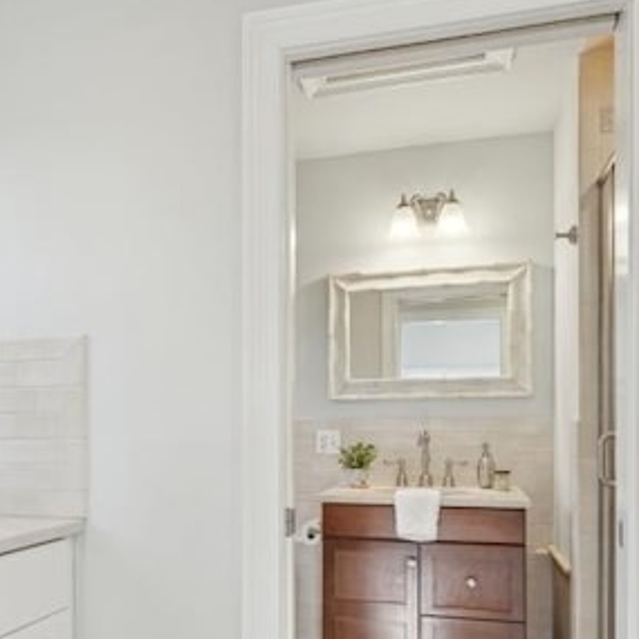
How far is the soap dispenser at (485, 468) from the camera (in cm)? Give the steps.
Edge pixels: (486, 441), (486, 489)
Actual size: about 21.0 cm
Size in pixels = 489 - 441 = 48 px
Focal length: about 710 px
Depth = focal length * actual size / size in pixels = 710 * 21.0 / 48 = 310.6 cm
